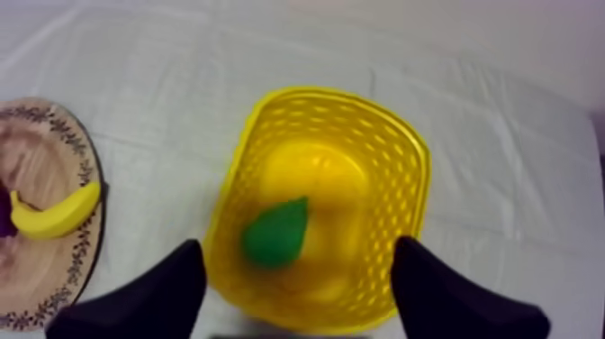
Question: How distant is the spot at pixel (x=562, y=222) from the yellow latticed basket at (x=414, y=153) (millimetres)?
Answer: 339

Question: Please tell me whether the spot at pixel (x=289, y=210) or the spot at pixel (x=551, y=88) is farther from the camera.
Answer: spot at pixel (x=551, y=88)

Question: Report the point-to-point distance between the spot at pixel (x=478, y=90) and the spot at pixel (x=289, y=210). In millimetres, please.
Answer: 343

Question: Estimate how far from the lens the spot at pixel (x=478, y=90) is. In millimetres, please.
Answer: 478

